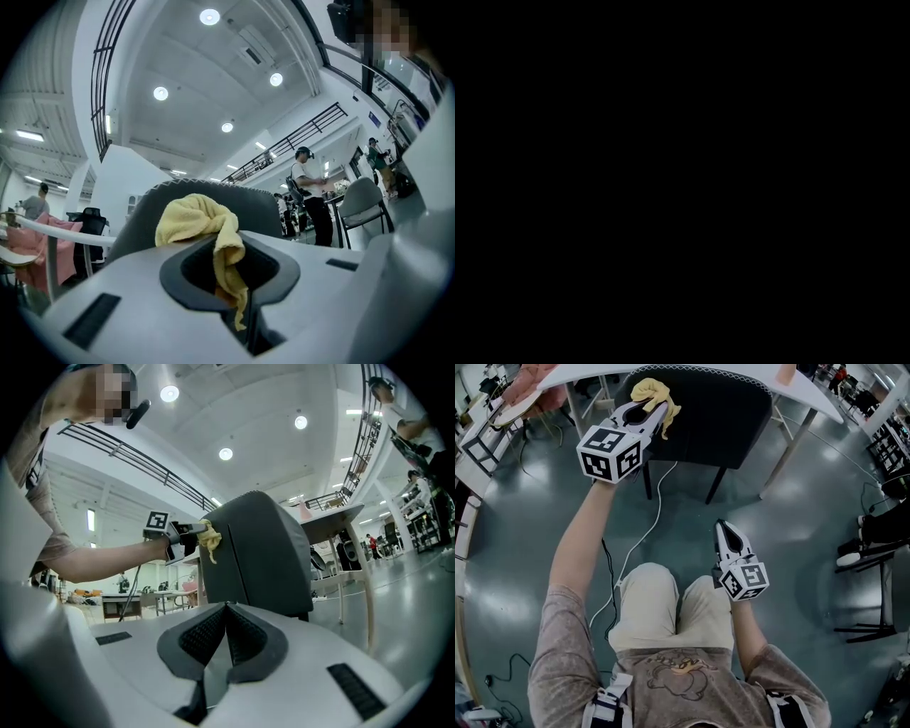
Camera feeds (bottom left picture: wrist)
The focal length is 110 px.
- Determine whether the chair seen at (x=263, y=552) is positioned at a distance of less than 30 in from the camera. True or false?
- true
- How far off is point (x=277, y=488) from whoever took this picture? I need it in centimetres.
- About 622.2 cm from the camera.
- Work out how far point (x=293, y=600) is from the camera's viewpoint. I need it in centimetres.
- I'd estimate 25.8 cm.
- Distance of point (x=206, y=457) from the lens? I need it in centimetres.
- It's roughly 380.9 cm from the lens.
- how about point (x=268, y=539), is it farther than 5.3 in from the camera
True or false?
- true
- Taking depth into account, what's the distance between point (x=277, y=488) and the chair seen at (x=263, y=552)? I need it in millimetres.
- Just about 7856 mm.
